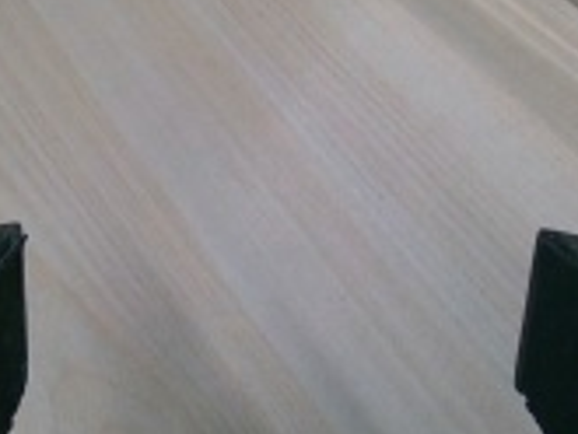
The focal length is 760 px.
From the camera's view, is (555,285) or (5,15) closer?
(555,285)

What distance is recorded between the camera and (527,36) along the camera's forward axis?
0.185 metres

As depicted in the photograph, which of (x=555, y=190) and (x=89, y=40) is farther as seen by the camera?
(x=89, y=40)

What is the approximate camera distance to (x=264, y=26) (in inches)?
7.36

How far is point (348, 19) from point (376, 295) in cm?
7.3

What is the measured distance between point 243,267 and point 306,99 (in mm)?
45

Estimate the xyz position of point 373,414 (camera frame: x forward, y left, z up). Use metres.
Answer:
(0.140, -0.015, -0.036)

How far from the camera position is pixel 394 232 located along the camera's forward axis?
0.159 meters

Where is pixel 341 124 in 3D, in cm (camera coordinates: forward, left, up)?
(17.2, -1.1, 2.1)

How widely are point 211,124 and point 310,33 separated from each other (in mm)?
35

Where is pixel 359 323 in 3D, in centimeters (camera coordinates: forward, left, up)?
(14.9, -1.3, -2.0)

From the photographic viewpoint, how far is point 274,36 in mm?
185

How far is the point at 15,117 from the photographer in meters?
0.173

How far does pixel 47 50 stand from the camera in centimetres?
18.4

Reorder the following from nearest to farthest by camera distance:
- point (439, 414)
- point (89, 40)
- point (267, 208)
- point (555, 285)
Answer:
point (555, 285), point (439, 414), point (267, 208), point (89, 40)

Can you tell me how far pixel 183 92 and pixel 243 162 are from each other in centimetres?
2.4

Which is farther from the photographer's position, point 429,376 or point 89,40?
point 89,40

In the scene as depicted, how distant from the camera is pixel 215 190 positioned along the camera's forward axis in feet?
0.536

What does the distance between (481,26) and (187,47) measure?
0.070 metres

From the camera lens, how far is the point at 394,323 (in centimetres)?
14.9

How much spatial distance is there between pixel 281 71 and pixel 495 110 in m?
0.048

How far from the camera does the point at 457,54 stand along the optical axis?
18.3 centimetres

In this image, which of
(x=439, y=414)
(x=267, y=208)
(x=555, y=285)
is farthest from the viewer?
(x=267, y=208)
